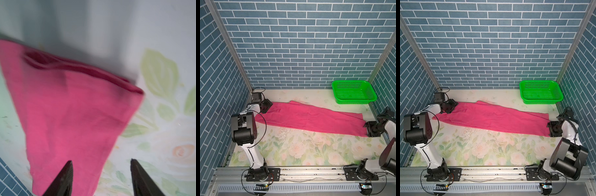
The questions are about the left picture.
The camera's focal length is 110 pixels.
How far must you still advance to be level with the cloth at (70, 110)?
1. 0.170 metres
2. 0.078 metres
2
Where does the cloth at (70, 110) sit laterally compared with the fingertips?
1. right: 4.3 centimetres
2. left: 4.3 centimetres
2
